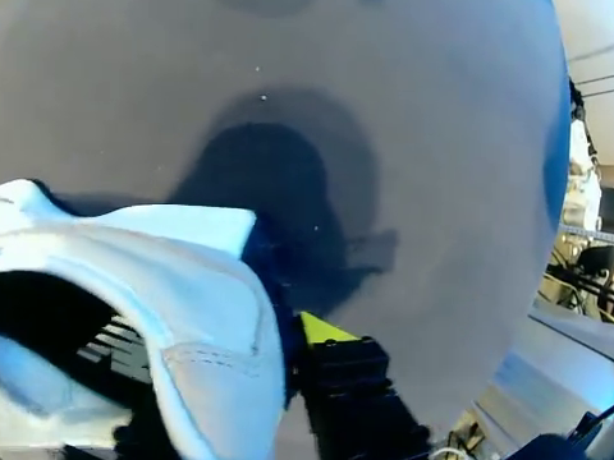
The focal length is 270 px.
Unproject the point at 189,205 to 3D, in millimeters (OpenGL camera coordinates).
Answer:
(-62, 13, -133)

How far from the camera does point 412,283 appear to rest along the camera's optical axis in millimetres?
164

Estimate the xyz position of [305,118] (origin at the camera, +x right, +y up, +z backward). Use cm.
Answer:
(0.0, 6.0, -13.7)

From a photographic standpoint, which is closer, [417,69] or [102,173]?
[102,173]

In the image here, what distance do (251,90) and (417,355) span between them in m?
0.21

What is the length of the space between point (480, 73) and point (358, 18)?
10.8cm

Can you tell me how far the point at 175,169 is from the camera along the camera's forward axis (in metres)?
0.13

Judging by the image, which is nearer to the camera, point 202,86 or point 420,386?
point 202,86

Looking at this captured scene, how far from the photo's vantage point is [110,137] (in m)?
0.12

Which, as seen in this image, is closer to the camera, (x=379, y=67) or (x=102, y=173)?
(x=102, y=173)

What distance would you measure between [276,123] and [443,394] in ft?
0.86

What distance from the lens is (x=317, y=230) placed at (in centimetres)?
14.7

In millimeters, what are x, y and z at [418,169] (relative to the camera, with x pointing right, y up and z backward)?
(70, 36, -154)

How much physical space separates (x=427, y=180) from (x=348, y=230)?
61 mm

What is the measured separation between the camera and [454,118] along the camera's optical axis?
0.15m

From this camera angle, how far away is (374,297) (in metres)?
0.16

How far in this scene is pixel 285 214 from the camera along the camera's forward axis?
14.3cm

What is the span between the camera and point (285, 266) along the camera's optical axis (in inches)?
5.78

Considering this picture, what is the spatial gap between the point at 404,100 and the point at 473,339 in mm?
197

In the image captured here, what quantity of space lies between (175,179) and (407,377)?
0.21 meters

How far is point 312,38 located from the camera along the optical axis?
0.13 meters
